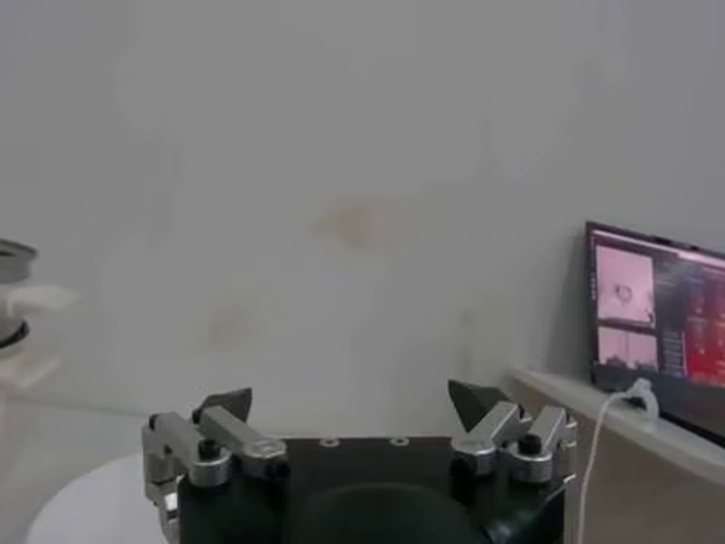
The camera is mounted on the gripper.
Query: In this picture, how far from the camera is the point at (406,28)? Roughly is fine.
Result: ~70 cm
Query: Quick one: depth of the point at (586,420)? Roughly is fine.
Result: ~61 cm
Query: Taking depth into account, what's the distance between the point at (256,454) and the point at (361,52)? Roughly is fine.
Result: ~66 cm
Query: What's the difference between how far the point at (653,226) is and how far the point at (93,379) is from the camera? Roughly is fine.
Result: ~20 cm
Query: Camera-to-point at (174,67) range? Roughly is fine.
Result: ~63 cm
